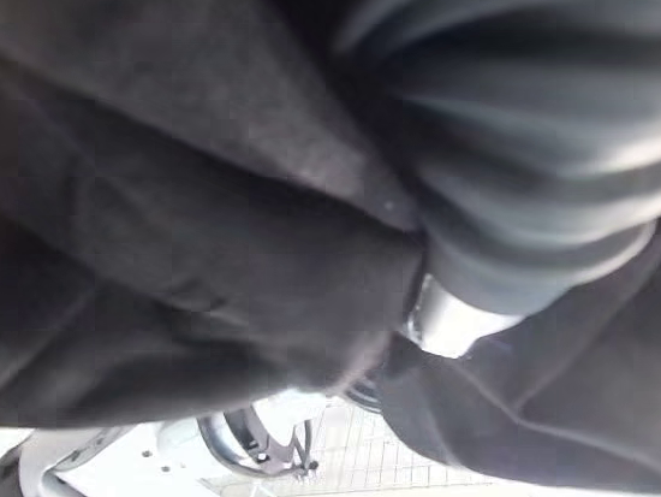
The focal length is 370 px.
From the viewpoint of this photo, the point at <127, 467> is 8 in away.
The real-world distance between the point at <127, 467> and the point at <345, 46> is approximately 9 in.
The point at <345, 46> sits 4 in from the camera.
